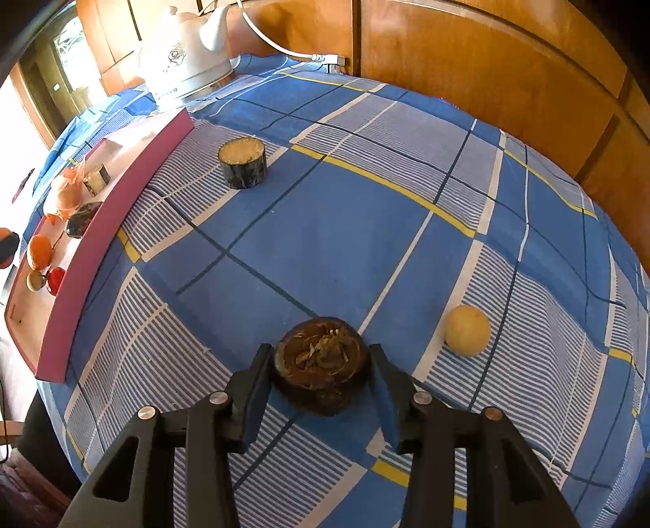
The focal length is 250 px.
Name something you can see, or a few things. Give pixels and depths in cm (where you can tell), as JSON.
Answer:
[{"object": "checked cloth", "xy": [345, 228], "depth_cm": 15.4}, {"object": "daylit window", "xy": [76, 59]}]

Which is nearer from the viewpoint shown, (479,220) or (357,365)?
(357,365)

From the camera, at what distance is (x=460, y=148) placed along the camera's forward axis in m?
0.190

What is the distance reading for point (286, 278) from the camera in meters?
0.141

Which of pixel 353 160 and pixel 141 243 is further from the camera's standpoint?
pixel 353 160

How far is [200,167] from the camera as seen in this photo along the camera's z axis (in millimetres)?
187

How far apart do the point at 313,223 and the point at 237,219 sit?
5.3cm

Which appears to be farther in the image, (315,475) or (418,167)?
(418,167)

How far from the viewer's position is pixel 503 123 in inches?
8.72

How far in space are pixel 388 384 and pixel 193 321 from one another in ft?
0.357

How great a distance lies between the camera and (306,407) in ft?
0.323

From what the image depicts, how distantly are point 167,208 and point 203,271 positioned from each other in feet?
0.218

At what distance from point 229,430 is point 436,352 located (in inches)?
4.20

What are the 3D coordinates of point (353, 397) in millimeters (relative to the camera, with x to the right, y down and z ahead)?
(14, 50, 100)

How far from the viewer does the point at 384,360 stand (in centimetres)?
9.9

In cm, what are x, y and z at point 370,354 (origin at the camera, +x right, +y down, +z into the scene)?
(2.2, 3.1, 10.6)

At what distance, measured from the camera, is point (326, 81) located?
260 mm

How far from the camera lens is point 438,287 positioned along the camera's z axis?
135 millimetres
